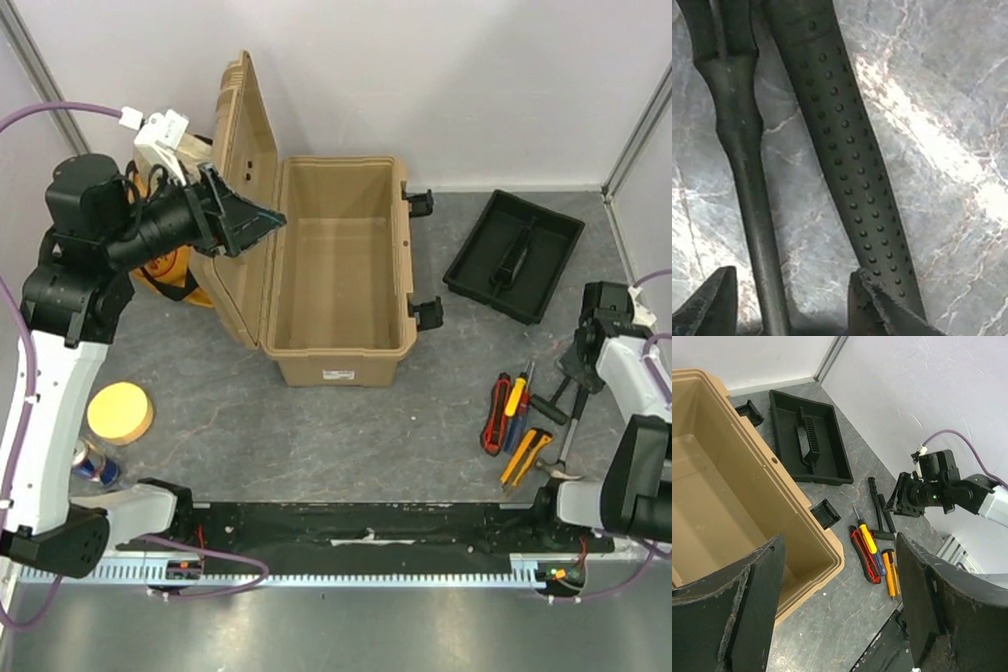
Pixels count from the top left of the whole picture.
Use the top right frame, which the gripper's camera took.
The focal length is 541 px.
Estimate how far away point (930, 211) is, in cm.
19.3
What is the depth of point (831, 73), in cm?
16.0
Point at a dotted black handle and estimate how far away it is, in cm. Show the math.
Position in the image: (843, 160)
Opposite edges: (819, 161), (877, 142)
Apparent size = sqrt((877 - 819)^2 + (161 - 142)^2) = 61 px
Physical size ≈ 1.9 cm
Distance = focal length * physical size / apparent size = 541 * 1.9 / 61 = 16.9 cm
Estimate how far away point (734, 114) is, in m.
0.164
